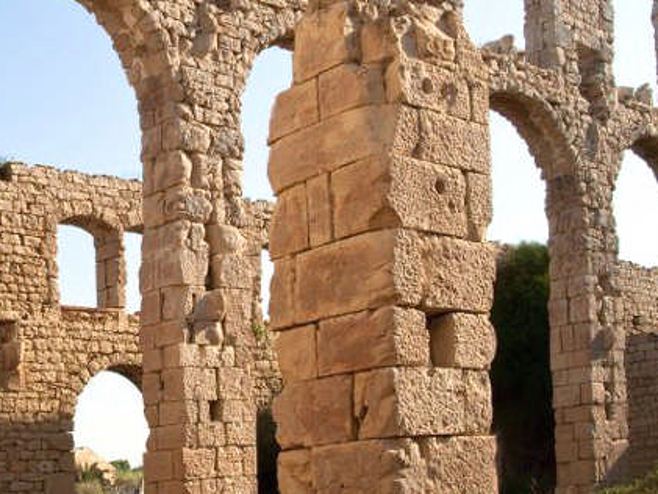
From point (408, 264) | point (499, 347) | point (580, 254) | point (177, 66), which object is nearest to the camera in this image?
point (408, 264)

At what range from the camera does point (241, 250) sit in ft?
45.6

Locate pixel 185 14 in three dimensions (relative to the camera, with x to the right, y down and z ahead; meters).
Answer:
(-1.50, -2.42, 14.33)

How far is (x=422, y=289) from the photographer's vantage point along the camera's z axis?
24.5ft

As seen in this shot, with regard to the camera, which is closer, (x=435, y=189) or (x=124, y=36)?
(x=435, y=189)

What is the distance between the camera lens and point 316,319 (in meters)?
7.66

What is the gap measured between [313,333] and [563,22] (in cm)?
1296

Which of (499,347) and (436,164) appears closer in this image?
(436,164)

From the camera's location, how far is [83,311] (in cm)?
1895

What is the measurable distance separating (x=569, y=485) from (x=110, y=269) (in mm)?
7046

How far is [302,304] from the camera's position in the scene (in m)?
7.75

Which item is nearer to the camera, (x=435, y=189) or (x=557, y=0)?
(x=435, y=189)

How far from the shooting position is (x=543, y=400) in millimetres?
21953

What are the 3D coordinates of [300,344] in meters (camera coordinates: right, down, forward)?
(-0.16, 0.55, 7.78)

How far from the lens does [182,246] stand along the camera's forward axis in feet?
44.2

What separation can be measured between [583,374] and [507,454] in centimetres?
419

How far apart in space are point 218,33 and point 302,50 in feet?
21.6

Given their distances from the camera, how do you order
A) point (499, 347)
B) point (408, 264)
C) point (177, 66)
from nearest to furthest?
point (408, 264) < point (177, 66) < point (499, 347)

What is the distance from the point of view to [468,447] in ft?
24.9

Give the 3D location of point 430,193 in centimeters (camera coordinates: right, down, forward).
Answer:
(55, -30, 761)

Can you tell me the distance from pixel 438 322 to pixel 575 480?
437 inches

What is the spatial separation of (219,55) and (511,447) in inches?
396

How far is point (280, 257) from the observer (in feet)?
26.0
